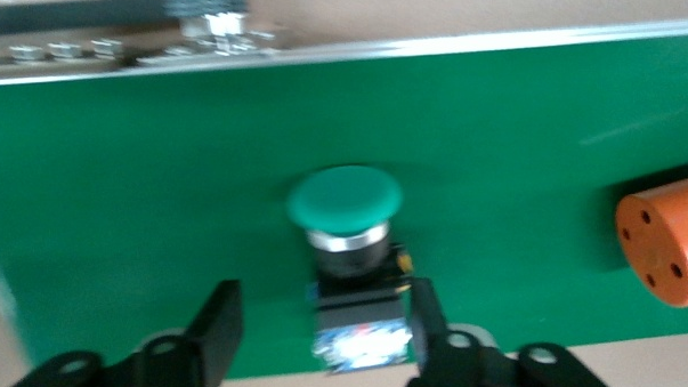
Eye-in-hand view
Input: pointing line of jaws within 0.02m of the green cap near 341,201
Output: No.
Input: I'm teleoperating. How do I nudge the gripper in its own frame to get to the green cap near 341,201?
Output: 0.006m to the right, 0.035m up and 0.008m forward.
